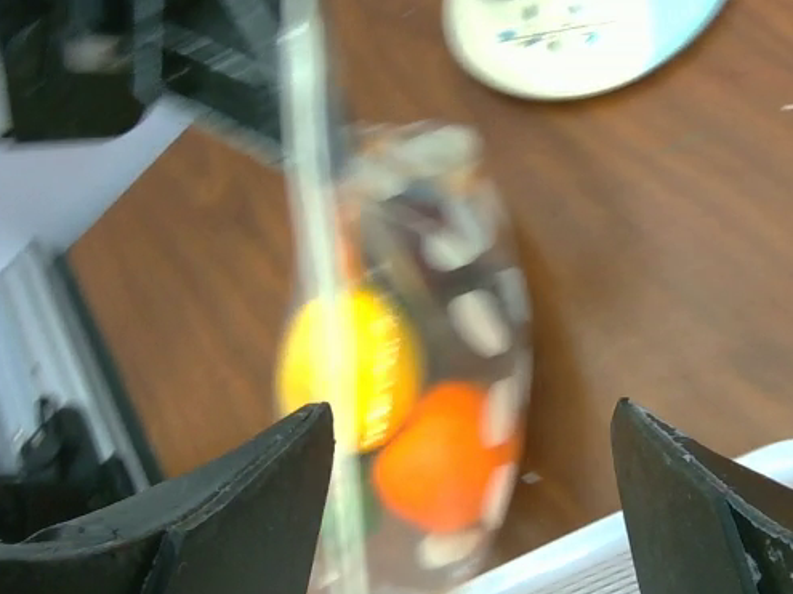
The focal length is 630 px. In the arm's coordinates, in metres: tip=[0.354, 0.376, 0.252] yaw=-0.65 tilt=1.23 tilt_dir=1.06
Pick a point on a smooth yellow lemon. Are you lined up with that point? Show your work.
Smooth yellow lemon: at (386, 370)
Going straight down, the gripper lands at: (620, 496)
Offset right in the image ≈ -0.073 m
Offset up in the image ≈ 0.043 m
Image right, in the arm's axes = (cos(yaw), sin(yaw)) = (cos(-0.65), sin(-0.65)) = (0.796, -0.605)
Image up, in the arm's axes = (-sin(yaw), cos(yaw)) = (0.605, 0.796)
Move = offset right · image right + offset up · image up = -0.073 · (0.796, -0.605) + 0.043 · (0.605, 0.796) = (-0.032, 0.078) m
Goal = tip + move = (0.354, 0.376) + (-0.032, 0.078) = (0.322, 0.454) m
Distance to move = √((-0.032)² + 0.078²) = 0.084 m
Lined up (within 0.02 m)? 0.084 ≥ 0.02, so no
